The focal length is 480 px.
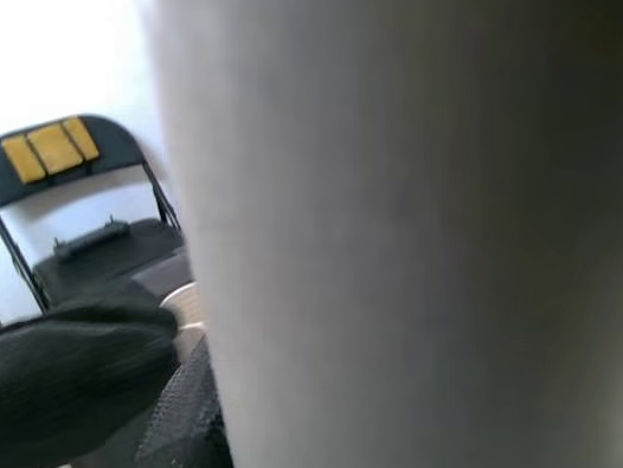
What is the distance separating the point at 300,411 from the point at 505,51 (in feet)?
0.139

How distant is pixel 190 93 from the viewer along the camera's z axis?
42 mm

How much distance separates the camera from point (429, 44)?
38 mm

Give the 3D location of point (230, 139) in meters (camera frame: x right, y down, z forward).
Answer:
(-0.007, -0.009, 0.044)

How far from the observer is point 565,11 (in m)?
0.035

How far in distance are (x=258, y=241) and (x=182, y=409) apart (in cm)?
3.2

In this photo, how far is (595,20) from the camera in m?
0.035

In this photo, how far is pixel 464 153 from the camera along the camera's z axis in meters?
0.040

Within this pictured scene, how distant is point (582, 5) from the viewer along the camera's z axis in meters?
0.035

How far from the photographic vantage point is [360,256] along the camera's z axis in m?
0.044

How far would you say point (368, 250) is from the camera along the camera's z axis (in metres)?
0.044

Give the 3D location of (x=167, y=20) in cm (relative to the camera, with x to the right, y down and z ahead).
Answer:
(-1.2, -1.7, 3.9)

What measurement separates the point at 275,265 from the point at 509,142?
0.025 metres

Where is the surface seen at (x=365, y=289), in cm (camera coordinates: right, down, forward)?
(0.5, 0.5, 4.6)

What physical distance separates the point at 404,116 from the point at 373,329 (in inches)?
0.82

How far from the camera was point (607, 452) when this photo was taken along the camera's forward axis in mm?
56

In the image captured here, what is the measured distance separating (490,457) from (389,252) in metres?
0.029

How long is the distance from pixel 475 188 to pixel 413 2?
0.016 meters
